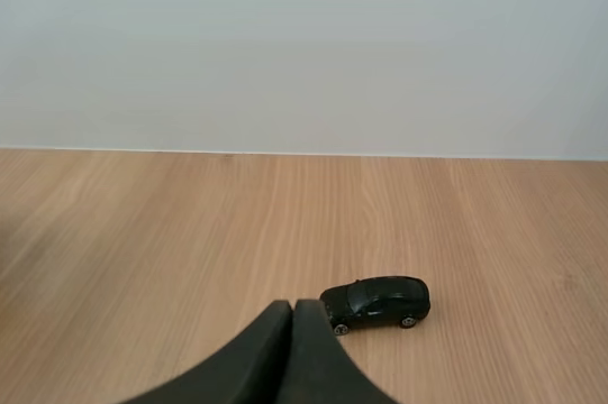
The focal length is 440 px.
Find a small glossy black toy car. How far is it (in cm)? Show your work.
Pixel: (381, 300)
Edge pixels: (372, 278), (377, 323)
Size in pixels = sqrt((377 - 372)^2 + (323 - 278)^2) = 45 px
Actual size ≈ 2.7 cm
Distance from the camera = focal length * actual size / size in pixels = 440 * 2.7 / 45 = 26.4 cm
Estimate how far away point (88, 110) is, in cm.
40.4
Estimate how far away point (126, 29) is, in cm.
35.9
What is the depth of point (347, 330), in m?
0.258
